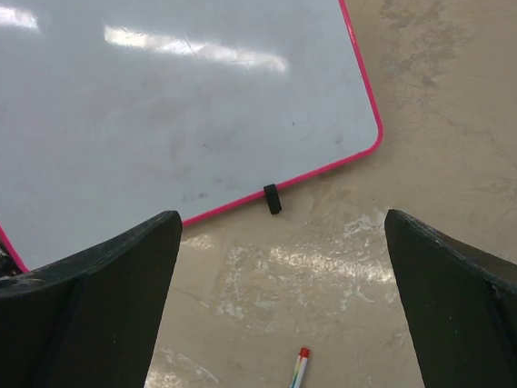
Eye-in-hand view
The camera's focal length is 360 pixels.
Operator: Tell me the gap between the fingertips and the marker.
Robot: 25.9 cm.
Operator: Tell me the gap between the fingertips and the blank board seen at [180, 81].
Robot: 25.8 cm.
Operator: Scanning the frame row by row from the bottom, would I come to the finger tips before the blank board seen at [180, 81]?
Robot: Yes.
